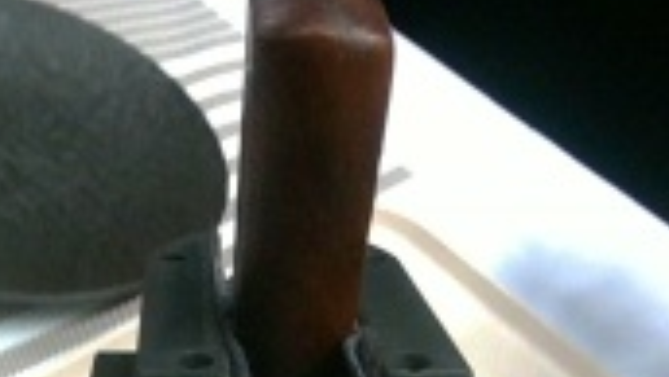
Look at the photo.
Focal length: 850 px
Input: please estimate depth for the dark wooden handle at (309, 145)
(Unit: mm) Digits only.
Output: 78
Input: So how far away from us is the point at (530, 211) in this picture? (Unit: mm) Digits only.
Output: 533
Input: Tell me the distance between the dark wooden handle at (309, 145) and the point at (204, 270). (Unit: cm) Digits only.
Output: 2.8
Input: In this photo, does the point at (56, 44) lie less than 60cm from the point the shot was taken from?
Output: yep
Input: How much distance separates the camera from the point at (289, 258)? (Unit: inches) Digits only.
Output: 3.2
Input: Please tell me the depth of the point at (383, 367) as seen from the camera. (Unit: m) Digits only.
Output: 0.081
